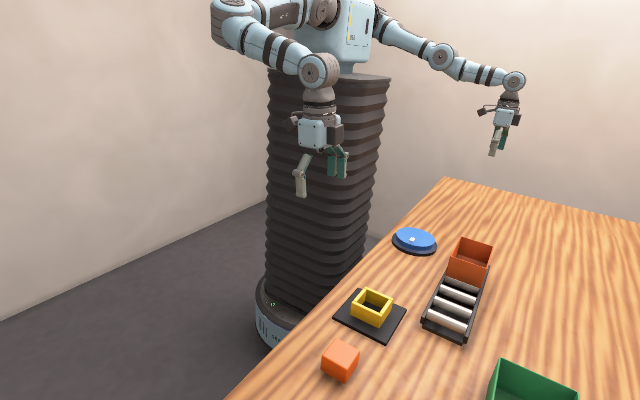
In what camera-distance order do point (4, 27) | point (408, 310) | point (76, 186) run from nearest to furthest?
1. point (408, 310)
2. point (4, 27)
3. point (76, 186)

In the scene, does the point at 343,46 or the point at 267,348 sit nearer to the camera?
the point at 343,46

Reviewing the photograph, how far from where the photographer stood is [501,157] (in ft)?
6.272

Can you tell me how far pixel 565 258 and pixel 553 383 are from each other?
1.978 ft

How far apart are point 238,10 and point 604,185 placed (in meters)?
1.915

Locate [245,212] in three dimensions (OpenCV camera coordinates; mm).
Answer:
(-598, 100, 2729)

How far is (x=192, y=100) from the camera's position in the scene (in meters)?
2.076

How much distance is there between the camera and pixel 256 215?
2.697 metres

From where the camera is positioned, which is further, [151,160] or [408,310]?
[151,160]

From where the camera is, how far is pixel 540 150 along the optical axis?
180.2cm

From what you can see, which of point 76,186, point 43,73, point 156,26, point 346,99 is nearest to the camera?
point 346,99

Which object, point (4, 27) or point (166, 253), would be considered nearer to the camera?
point (4, 27)

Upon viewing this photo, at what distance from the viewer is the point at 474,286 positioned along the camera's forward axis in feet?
2.530

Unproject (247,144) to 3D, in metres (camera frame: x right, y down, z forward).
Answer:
(-0.553, -0.423, 2.595)

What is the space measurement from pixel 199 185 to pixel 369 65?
1.368 m

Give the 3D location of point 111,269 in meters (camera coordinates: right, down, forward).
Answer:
(-1.186, 0.395, 1.935)

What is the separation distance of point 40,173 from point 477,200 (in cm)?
188.6

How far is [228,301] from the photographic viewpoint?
1.780 metres

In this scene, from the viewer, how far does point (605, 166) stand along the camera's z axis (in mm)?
1677

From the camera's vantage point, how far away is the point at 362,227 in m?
1.361

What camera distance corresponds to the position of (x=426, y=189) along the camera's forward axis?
2201 millimetres

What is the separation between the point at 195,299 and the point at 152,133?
0.951m

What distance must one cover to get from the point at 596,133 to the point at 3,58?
2.599m
